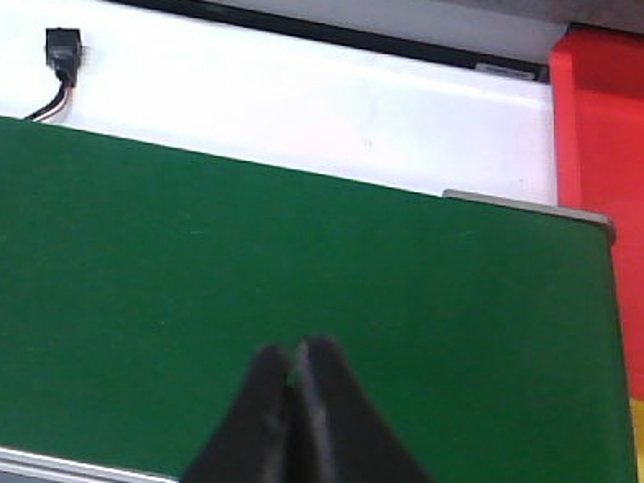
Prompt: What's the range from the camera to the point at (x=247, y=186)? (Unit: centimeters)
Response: 35.9

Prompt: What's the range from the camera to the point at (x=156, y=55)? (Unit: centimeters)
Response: 50.4

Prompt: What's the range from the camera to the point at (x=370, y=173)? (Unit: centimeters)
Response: 46.6

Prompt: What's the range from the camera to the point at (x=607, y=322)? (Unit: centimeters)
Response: 34.2

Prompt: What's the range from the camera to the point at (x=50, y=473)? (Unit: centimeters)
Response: 28.6

